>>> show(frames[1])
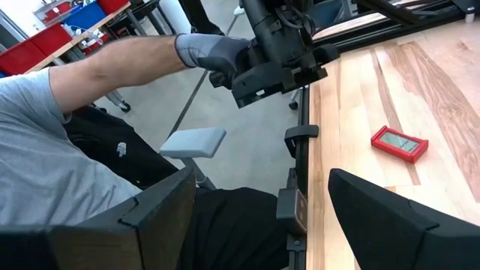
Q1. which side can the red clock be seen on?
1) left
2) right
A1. 2)

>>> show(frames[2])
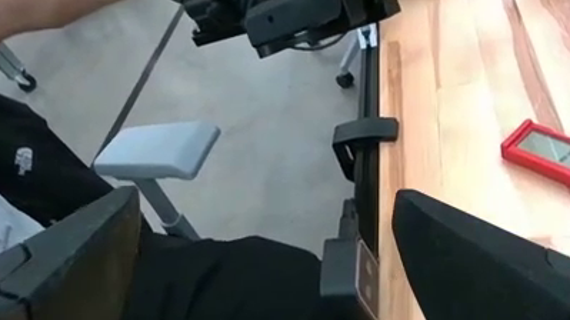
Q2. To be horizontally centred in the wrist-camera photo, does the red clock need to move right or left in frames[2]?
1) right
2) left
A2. 2)

